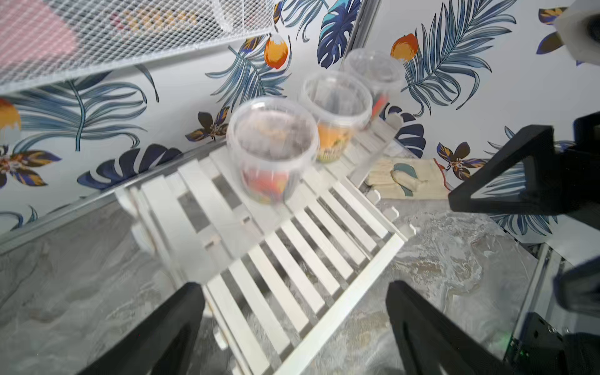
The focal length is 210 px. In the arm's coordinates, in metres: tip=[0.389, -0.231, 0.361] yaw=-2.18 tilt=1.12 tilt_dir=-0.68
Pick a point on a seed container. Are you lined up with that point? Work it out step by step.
Seed container: at (272, 149)
Where the gripper would land, going straight down: (271, 327)
Error right in the picture ≈ -0.016 m
Error up in the picture ≈ 0.088 m
Picture right, in the arm's axes = (cos(yaw), sin(yaw)) = (cos(-2.18), sin(-2.18)) = (-0.572, -0.820)
Picture up, in the arm's axes = (-sin(yaw), cos(yaw)) = (0.820, -0.572)
Move = error right * picture right + error up * picture up = -0.016 * (-0.572, -0.820) + 0.088 * (0.820, -0.572) = (0.081, -0.037) m
Target = tip + move = (0.389, -0.231) + (0.081, -0.037) = (0.470, -0.268) m
Length of the move = sqrt(0.081^2 + (-0.037)^2) = 0.089 m
Lined up (within 0.02 m)? 0.089 >= 0.02, so no
